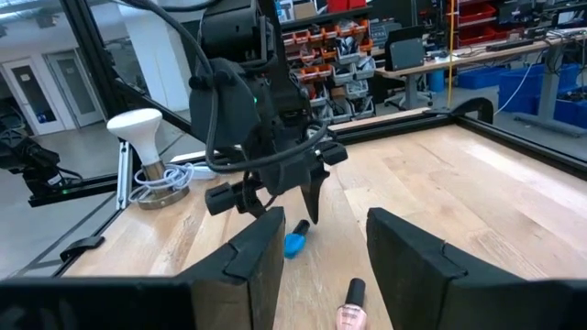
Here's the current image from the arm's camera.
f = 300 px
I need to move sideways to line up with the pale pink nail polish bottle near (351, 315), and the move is 1.5 in to the right.
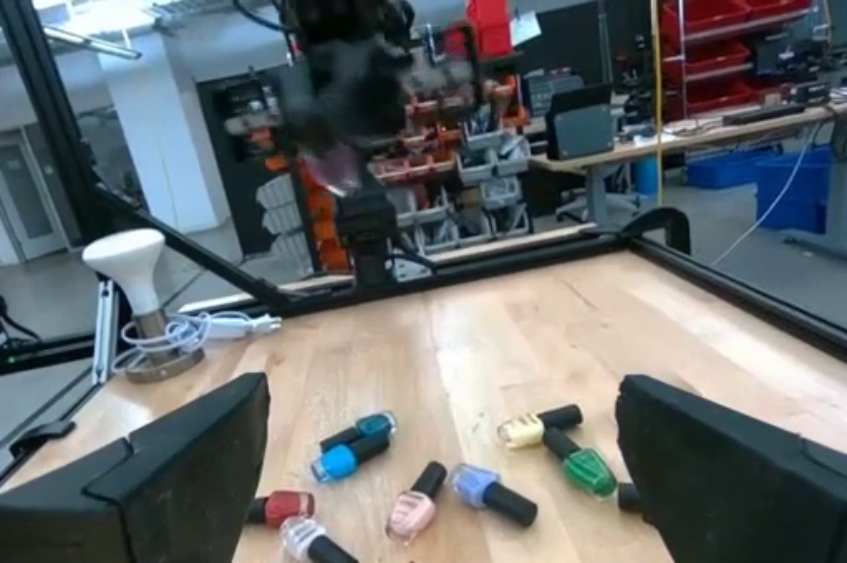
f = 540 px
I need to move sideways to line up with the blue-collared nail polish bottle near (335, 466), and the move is 1.9 in to the left.
